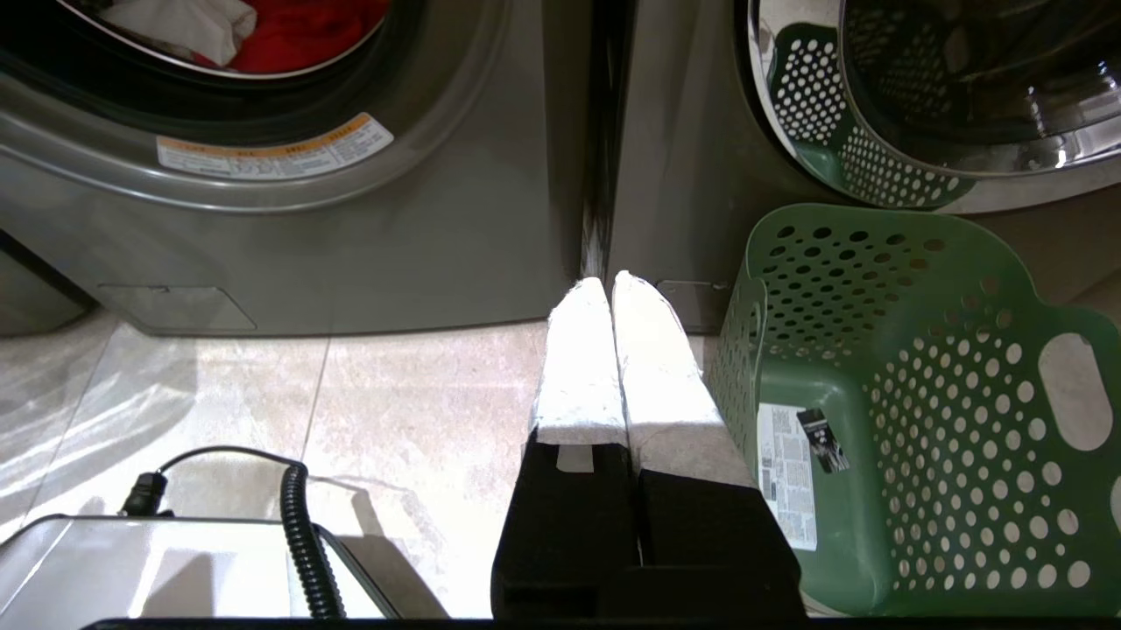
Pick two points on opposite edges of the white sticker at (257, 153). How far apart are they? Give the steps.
Actual size ≈ 24.0 cm
Opposite edges: (162, 165), (392, 138)
Size in the image = √((392 − 162)² + (165 − 138)²) = 232 px
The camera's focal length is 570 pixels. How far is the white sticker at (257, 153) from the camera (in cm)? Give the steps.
Depth = focal length × actual size ÷ size in the image = 570 × 24.0 ÷ 232 = 59.0 cm
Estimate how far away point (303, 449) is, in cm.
75.1
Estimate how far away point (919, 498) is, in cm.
63.2
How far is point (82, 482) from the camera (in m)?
0.727
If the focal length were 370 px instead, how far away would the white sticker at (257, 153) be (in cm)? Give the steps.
Depth = focal length × actual size ÷ size in the image = 370 × 24.0 ÷ 232 = 38.3 cm
